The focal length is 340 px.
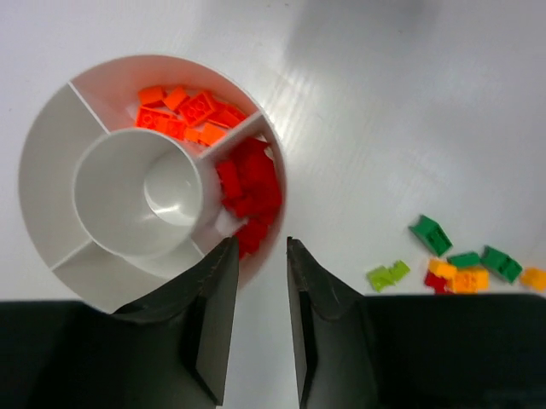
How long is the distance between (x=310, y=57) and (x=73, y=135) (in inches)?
7.15

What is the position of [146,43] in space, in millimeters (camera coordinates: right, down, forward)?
(-103, -128, 262)

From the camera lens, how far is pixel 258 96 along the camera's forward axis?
269 millimetres

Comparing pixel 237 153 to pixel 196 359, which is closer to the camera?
pixel 196 359

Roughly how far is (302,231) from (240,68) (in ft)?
0.463

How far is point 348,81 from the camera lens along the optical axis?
0.270 meters

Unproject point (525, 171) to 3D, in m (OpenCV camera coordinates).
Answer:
(0.212, -0.028, 0.281)

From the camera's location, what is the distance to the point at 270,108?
0.270 m

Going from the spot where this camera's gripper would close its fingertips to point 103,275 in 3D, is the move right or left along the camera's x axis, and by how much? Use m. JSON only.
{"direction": "left", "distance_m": 0.102}

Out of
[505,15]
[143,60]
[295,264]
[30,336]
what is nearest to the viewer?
[30,336]

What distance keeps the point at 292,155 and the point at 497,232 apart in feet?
0.619

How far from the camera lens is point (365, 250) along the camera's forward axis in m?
0.282

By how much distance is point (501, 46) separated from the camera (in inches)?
10.69

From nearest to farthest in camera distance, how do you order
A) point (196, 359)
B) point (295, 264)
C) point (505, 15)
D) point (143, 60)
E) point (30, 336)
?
point (30, 336), point (196, 359), point (295, 264), point (143, 60), point (505, 15)

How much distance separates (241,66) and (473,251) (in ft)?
0.816

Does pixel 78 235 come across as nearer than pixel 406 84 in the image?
Yes

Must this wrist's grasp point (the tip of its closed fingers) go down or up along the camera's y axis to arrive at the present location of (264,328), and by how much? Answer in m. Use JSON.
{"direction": "down", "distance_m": 0.087}

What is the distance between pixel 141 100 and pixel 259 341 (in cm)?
21.1

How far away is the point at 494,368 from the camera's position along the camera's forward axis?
30 mm

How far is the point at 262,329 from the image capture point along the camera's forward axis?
285 mm

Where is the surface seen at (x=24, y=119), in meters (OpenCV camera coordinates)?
(-0.201, -0.068, 0.264)

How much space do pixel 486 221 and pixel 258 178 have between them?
205mm

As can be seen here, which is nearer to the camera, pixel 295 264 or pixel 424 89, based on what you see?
pixel 295 264

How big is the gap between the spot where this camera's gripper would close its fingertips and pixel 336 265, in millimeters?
149

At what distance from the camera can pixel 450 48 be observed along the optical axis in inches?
10.64

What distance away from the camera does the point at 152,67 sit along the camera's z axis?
0.199m

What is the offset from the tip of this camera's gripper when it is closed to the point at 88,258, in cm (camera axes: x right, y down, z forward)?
(-11.0, 1.5, 5.7)
